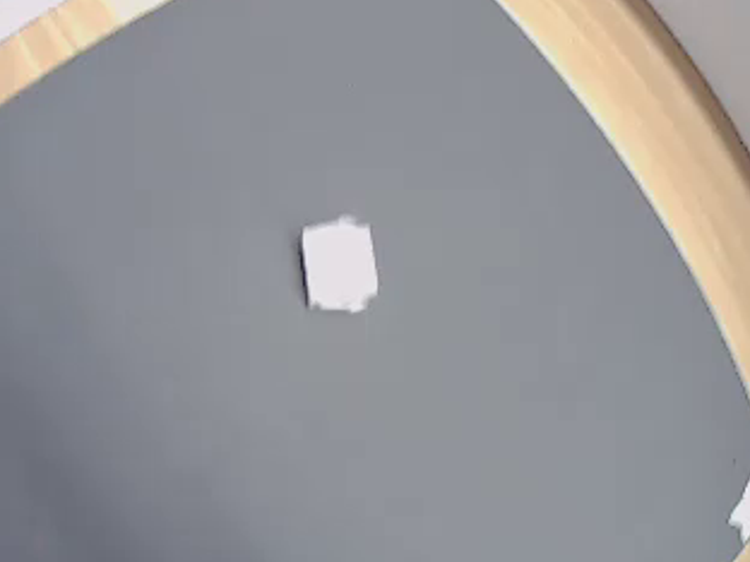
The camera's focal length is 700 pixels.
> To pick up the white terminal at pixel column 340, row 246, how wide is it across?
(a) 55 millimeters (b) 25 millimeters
b
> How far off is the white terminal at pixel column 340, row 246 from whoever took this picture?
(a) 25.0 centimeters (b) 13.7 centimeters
a
